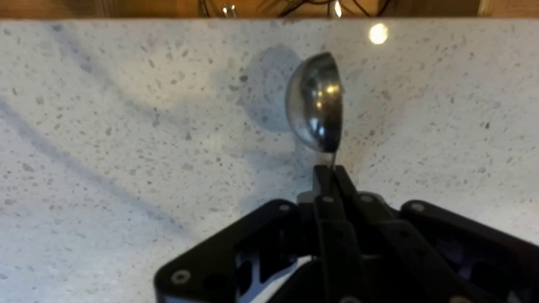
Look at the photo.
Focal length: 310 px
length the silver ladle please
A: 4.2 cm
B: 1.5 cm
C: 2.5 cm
A
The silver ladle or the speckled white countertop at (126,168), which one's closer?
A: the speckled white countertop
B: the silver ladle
B
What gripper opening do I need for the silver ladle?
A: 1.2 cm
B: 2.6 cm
B
